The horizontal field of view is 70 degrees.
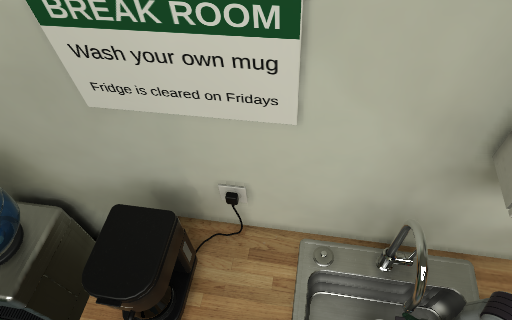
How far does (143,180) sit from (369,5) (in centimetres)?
82.9

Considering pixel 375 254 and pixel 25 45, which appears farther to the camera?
pixel 375 254

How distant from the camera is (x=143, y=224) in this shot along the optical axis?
0.929 meters

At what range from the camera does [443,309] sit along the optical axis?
1.180 meters

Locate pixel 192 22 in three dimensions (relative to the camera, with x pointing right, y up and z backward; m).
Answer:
(-0.110, 0.239, -0.634)

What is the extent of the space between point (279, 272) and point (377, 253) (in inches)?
12.64

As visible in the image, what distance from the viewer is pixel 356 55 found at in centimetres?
64.2

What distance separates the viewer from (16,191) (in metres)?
1.364

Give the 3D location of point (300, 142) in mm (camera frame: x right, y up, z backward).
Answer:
(104, 41, -858)

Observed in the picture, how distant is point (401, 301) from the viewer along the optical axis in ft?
4.032

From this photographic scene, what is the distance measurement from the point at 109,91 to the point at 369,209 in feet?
2.461

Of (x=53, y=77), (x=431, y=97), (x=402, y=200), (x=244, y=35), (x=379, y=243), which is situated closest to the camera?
(x=244, y=35)

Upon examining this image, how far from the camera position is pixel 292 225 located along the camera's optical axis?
120.5cm

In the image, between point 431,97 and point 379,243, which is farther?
point 379,243

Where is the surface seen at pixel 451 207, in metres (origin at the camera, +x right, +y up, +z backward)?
(0.517, -0.126, -0.966)

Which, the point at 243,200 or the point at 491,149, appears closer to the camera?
the point at 491,149

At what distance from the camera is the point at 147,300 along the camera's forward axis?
871 millimetres

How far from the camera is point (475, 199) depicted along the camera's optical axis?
3.018 feet

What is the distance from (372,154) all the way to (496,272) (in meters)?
0.646

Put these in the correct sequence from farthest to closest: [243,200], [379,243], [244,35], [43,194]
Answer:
1. [43,194]
2. [379,243]
3. [243,200]
4. [244,35]

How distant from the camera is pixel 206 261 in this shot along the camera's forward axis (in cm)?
119.1

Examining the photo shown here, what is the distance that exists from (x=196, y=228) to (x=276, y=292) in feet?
1.145

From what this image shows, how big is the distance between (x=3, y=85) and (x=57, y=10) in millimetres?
337
